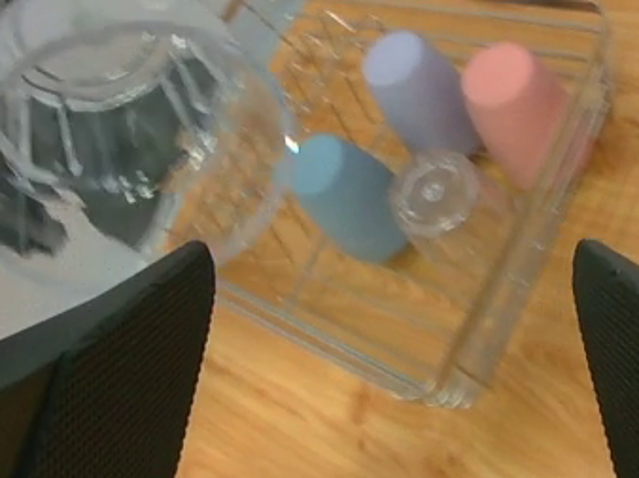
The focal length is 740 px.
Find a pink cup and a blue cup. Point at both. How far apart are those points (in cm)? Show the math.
Pink cup: at (517, 101), depth ≈ 48.9 cm
Blue cup: at (341, 182), depth ≈ 52.8 cm
Offset across the image ≈ 13.2 cm
Depth offset = 52.8 − 48.9 = 3.9 cm
Total distance = √(offset across the image² + depth offset²) = √(13.2² + 3.9²) = 13.8 cm
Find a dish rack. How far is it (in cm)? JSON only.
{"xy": [426, 333], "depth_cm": 58.3}
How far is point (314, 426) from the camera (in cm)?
59.0
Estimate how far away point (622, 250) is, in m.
0.538
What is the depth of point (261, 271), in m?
0.697
